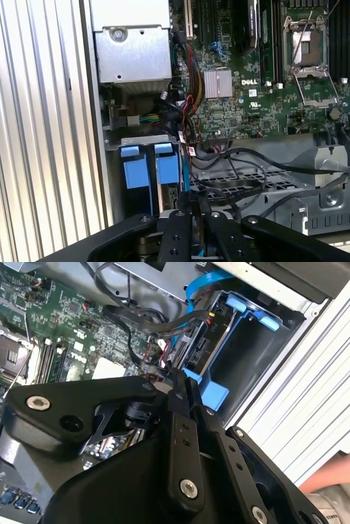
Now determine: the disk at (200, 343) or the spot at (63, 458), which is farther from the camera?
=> disk at (200, 343)
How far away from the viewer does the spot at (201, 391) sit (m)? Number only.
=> 0.218
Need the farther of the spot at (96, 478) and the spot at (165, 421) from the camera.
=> spot at (165, 421)
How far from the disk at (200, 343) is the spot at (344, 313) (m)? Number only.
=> 0.248
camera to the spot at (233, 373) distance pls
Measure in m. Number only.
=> 0.266
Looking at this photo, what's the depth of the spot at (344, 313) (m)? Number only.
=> 0.302
